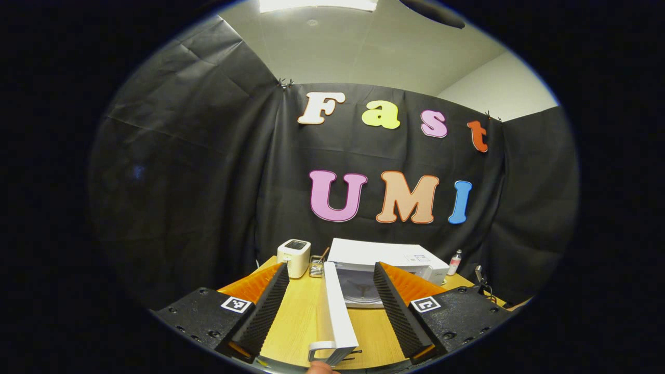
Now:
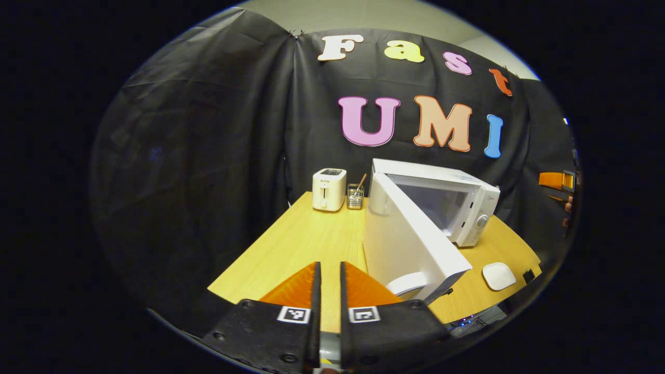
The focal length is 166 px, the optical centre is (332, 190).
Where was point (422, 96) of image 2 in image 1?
[389, 172]
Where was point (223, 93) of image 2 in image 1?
[203, 155]
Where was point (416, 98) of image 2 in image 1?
[383, 175]
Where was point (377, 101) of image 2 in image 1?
[345, 176]
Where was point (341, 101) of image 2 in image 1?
[312, 174]
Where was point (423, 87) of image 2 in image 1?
[392, 160]
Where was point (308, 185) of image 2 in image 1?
[274, 252]
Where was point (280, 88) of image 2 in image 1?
[258, 153]
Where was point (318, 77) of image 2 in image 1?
[295, 142]
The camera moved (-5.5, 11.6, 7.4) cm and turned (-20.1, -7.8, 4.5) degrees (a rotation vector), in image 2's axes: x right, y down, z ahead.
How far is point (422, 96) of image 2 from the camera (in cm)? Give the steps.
In image 1: (389, 172)
Lens distortion: too large to triangulate
Estimated depth ≈ 60.6 cm
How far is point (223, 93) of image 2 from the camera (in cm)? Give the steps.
In image 1: (203, 155)
Lens distortion: too large to triangulate
Estimated depth ≈ 41.0 cm
